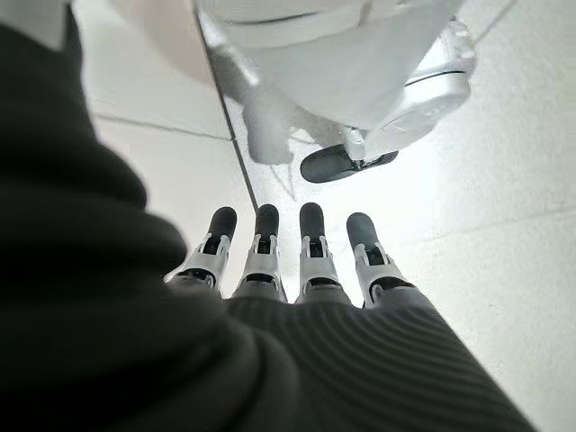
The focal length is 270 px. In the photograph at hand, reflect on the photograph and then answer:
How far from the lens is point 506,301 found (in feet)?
1.634

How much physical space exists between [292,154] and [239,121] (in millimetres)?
127

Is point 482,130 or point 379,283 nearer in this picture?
point 379,283

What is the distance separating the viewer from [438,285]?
0.513 m

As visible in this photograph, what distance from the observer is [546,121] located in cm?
46.0

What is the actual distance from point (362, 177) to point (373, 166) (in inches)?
1.13

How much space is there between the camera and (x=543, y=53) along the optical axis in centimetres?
44.9

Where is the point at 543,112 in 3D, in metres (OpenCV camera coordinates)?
(0.497, -0.185, 0.460)

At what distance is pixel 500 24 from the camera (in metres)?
0.459

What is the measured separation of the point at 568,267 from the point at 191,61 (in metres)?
0.772

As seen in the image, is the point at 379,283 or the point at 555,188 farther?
the point at 555,188

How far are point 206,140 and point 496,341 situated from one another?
2.165 ft

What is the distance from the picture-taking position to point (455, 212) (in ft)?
1.637

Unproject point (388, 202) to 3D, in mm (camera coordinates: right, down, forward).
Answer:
(239, -28, 513)

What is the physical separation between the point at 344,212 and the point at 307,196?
0.261 ft

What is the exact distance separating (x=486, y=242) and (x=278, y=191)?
404 mm

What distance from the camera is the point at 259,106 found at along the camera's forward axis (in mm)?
534

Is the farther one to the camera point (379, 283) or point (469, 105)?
point (469, 105)

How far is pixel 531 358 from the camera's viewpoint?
49.9 centimetres

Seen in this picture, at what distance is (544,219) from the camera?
475mm

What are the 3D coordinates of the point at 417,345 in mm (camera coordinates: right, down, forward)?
(35, 30, 61)
